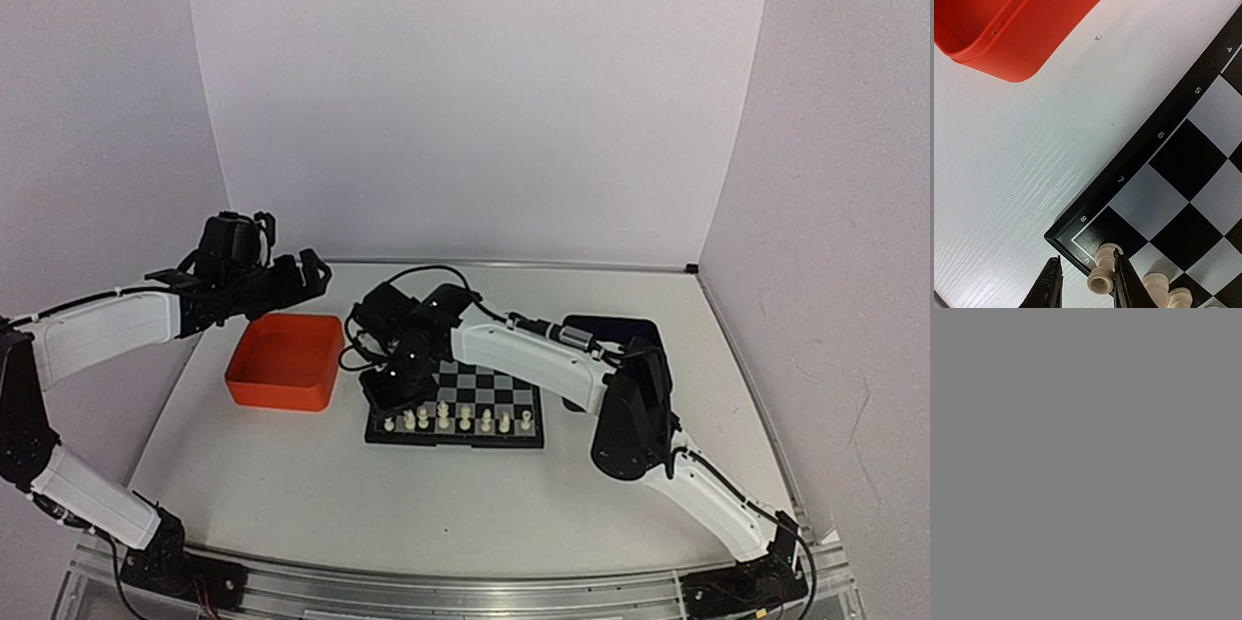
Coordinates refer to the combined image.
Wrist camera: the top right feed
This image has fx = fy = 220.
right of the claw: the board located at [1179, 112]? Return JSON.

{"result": true}

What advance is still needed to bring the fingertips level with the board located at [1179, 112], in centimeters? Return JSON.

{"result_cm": 4}

